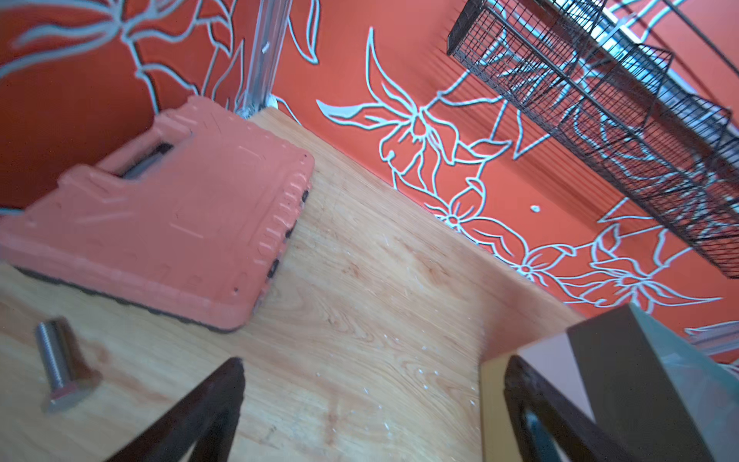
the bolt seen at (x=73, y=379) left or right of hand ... left
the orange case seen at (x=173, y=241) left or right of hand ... left
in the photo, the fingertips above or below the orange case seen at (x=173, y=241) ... below
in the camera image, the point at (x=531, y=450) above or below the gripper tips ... below
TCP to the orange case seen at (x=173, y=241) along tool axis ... 0.146 metres
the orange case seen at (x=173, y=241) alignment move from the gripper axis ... 0.186 metres left, then 0.034 metres down
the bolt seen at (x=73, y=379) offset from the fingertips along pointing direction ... 0.064 metres
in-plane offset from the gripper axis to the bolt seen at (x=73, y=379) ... 0.229 metres left, then 0.100 metres down
